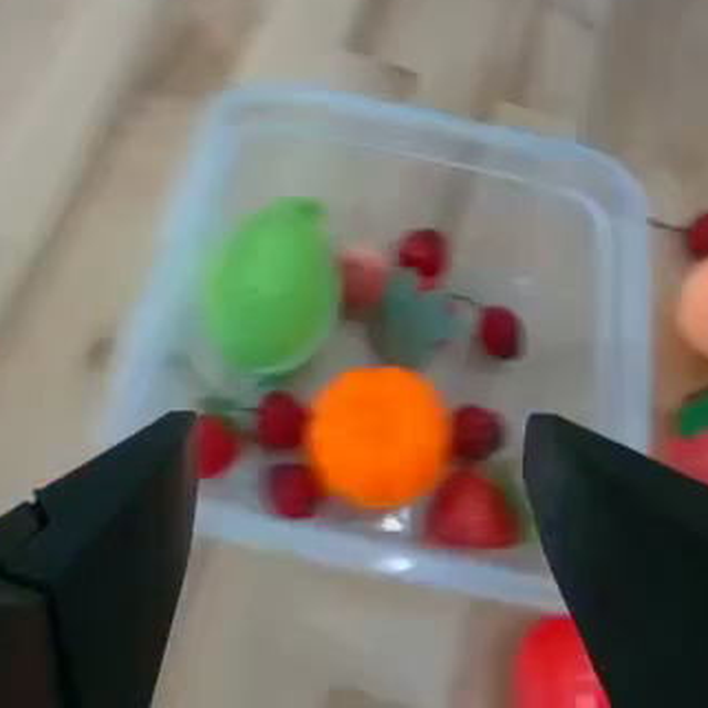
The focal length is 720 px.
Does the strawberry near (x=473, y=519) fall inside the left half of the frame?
No
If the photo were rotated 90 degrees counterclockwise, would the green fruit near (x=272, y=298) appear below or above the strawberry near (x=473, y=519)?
Below
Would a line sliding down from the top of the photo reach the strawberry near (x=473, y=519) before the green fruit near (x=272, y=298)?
No
